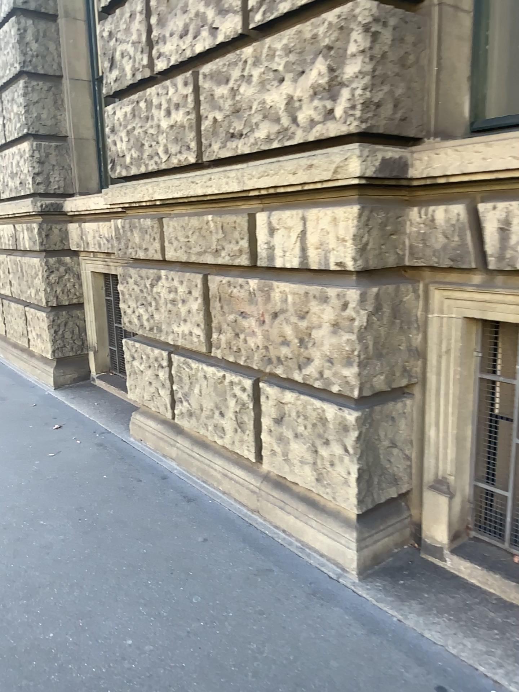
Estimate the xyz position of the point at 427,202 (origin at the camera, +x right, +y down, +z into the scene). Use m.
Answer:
(0.66, -0.53, 2.23)

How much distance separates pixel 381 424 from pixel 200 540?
3.52ft

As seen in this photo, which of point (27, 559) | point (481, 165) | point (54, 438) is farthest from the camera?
point (54, 438)

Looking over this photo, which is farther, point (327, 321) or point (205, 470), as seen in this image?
point (205, 470)

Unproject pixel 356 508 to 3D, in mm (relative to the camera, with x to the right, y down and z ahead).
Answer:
(423, 729, 2457)

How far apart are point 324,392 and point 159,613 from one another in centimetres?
112

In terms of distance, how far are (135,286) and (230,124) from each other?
1377 millimetres

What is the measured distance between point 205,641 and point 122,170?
106 inches

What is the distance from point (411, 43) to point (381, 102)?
0.27 meters

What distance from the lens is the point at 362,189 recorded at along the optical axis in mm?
2289

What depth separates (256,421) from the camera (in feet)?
9.43

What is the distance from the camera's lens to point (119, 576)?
100 inches

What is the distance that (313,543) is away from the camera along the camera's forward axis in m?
2.63

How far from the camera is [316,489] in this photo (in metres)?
2.58

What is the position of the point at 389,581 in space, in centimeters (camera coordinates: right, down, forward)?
(55, 103, 242)

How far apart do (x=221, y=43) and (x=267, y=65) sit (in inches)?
15.5

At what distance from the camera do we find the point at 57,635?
7.21ft

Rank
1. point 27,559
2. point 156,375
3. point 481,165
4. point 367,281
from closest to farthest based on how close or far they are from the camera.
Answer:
point 481,165 → point 367,281 → point 27,559 → point 156,375

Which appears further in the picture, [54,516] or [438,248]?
[54,516]

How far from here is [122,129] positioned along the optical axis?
3527 mm

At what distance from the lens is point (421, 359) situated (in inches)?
95.5

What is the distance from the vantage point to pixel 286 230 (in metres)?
2.48
